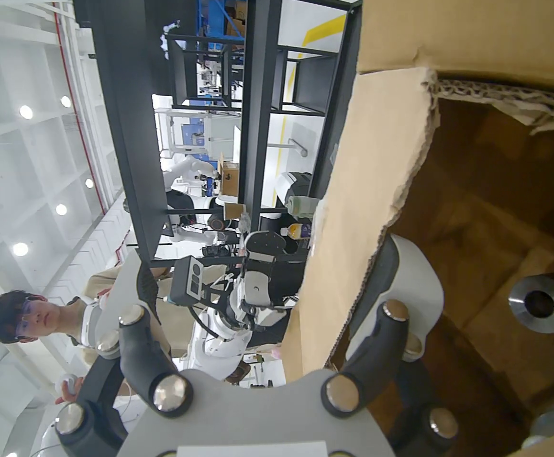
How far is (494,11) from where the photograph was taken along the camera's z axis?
0.066 m

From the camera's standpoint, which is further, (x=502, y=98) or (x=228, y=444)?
(x=502, y=98)

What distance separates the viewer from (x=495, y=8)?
2.58 inches

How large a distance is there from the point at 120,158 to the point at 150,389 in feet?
1.955

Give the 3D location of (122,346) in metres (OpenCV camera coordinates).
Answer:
(-0.048, 0.037, 0.070)

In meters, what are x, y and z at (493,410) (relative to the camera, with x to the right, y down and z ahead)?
(0.193, 0.162, 0.195)

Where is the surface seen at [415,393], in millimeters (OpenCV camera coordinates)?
(43, 52, 73)

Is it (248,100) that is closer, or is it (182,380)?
(182,380)

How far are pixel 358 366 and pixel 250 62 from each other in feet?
2.656

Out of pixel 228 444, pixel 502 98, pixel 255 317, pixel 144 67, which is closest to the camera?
pixel 228 444

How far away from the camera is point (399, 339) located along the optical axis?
0.070m

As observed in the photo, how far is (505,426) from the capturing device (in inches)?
7.25

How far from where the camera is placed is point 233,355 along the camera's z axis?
1.389 feet

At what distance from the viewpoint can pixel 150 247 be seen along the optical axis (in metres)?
0.672

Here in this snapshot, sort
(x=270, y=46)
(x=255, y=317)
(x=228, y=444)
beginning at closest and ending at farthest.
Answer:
(x=228, y=444)
(x=255, y=317)
(x=270, y=46)

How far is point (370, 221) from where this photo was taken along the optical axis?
0.363 feet

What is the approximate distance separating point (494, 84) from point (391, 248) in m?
0.068

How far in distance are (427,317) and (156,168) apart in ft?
2.730

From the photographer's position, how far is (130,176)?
1.766 feet

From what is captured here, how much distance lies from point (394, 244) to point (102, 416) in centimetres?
10.9

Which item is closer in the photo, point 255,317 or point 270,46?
point 255,317

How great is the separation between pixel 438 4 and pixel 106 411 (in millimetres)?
183

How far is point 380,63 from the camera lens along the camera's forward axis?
123mm
